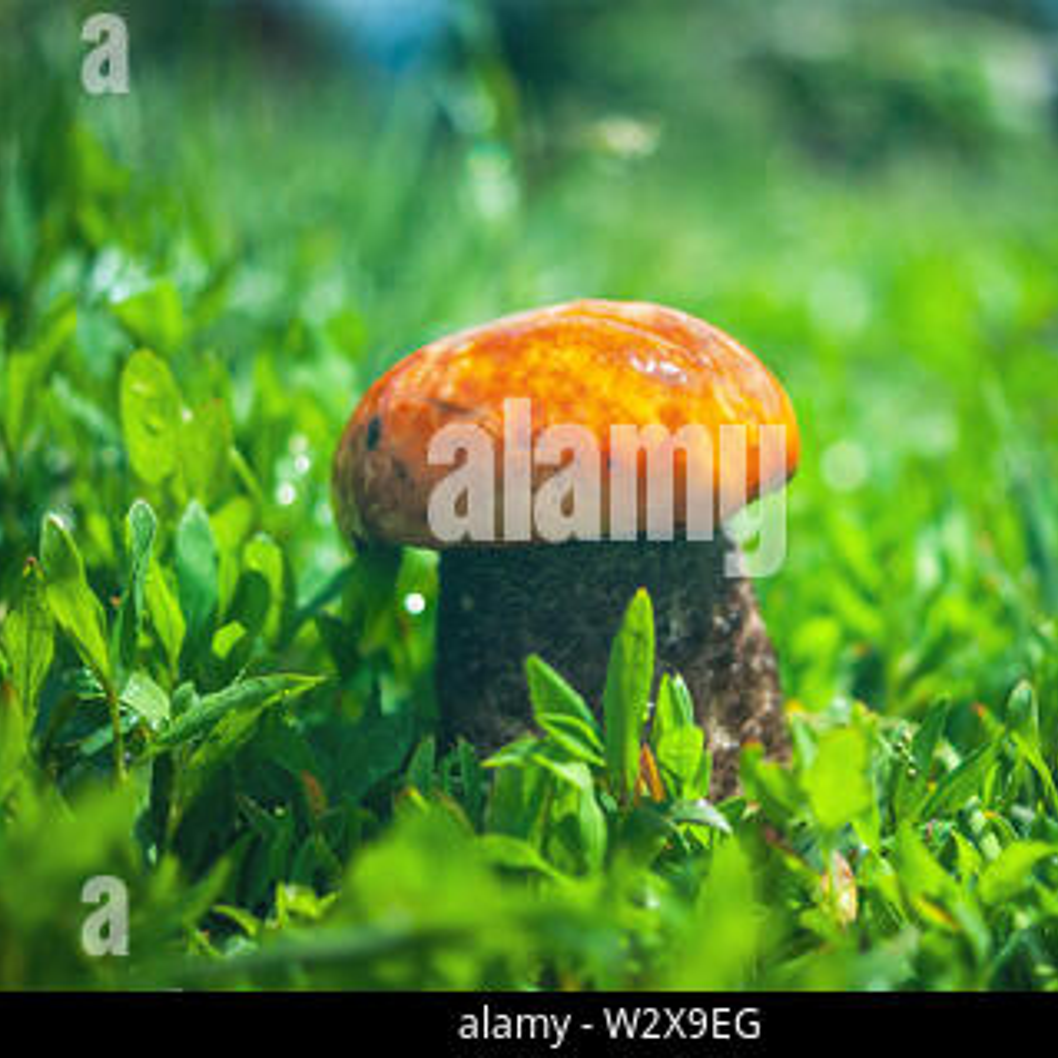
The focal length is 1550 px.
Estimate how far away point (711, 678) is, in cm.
26.6
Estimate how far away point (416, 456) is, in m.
0.241
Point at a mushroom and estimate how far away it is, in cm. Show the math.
Location: (578, 505)
Endpoints: (409, 356), (787, 744)
Span in pixels = √((787 − 409)² + (744 − 356)²) = 542 px
True span ≈ 8.5 cm
Distance = focal length × true span ÷ span in pixels = 1550 × 8.5 ÷ 542 = 24.3 cm
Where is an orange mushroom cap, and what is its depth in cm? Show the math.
Location: (578, 393)
Endpoints: (343, 439), (781, 389)
Span in pixels = √((781 − 343)² + (439 − 389)²) = 441 px
True span ≈ 6.9 cm
Distance = focal length × true span ÷ span in pixels = 1550 × 6.9 ÷ 441 = 24.3 cm
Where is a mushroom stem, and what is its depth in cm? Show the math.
Location: (585, 631)
Endpoints: (439, 618), (774, 655)
Span in pixels = √((774 − 439)² + (655 − 618)²) = 337 px
True span ≈ 5.7 cm
Distance = focal length × true span ÷ span in pixels = 1550 × 5.7 ÷ 337 = 26.2 cm
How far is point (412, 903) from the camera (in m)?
0.178
